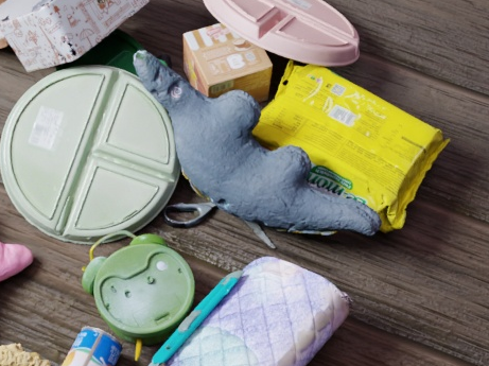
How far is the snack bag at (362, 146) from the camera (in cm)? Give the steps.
Edge pixels: (267, 103), (419, 186)
Actual span ≈ 22.1 cm
Apparent span = sqrt((419 - 267)^2 + (186 - 103)^2) = 173 px
Focal length ≈ 970 px
Depth = focal length * actual span / apparent span = 970 * 22.1 / 173 = 123.9 cm
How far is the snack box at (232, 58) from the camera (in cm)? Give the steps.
Edge pixels: (182, 64), (272, 64)
Actual span ≈ 12.1 cm
Apparent span = 272 - 182 = 90 px
Depth = focal length * actual span / apparent span = 970 * 12.1 / 90 = 130.4 cm
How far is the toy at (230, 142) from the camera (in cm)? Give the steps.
Edge pixels: (138, 50), (332, 231)
Actual span ≈ 32.2 cm
Apparent span = sqrt((332 - 138)^2 + (231 - 50)^2) = 265 px
Depth = focal length * actual span / apparent span = 970 * 32.2 / 265 = 117.9 cm
